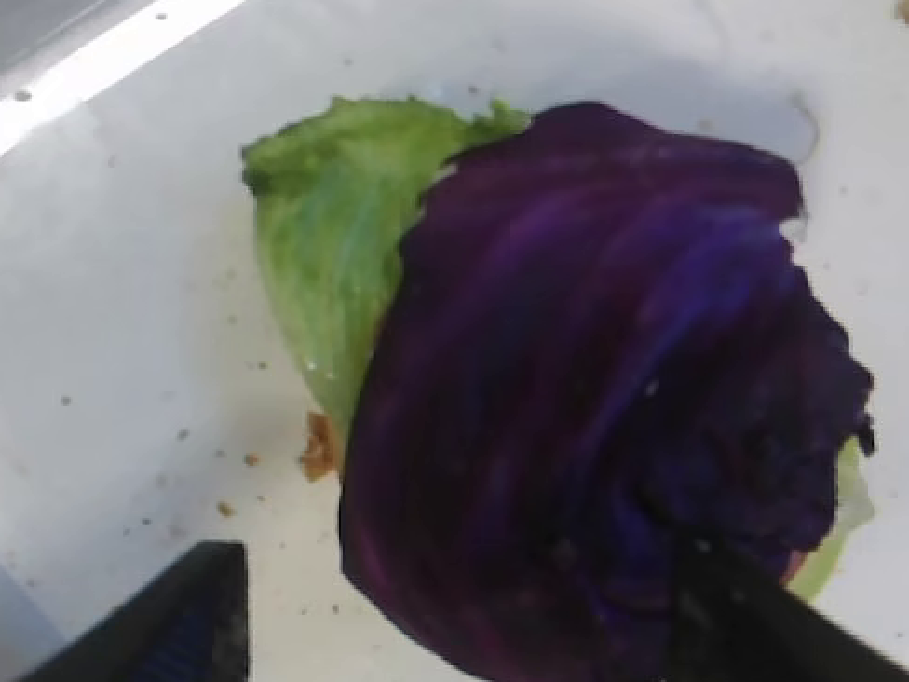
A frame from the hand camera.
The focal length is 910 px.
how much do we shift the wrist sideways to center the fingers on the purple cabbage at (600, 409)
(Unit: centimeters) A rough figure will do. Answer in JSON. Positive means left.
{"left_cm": -2}
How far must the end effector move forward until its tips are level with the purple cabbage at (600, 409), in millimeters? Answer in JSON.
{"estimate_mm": 16}
